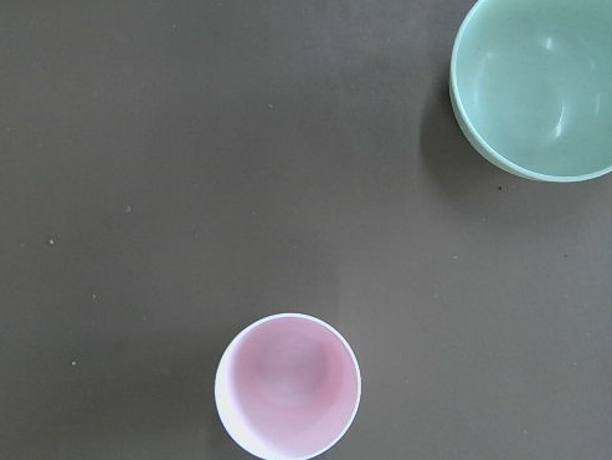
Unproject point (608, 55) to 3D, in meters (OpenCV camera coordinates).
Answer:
(0.199, -0.114, 0.368)

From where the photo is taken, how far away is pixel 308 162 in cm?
39.6

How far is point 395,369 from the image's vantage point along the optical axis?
0.383 metres

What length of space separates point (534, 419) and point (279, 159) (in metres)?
0.246

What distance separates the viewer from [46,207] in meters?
0.392

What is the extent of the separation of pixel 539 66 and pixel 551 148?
0.058 m

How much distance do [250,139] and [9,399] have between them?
0.231 metres

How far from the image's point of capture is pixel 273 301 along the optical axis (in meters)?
0.387

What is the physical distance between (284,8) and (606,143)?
0.235 meters

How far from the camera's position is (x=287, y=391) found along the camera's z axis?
14.92 inches

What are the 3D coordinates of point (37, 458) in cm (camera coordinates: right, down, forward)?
(-17.3, 14.7, 37.7)

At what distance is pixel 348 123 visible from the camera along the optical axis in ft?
1.309

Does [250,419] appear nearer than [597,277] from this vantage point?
Yes

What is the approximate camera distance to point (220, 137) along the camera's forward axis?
0.398m

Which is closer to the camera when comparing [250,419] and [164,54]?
[250,419]

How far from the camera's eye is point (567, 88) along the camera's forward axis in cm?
38.7

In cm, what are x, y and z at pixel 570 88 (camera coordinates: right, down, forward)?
(18.1, -9.7, 38.6)

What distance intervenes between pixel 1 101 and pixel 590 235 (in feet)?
1.361

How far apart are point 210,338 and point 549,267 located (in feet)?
0.775

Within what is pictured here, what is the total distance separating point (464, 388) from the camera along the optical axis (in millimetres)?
382
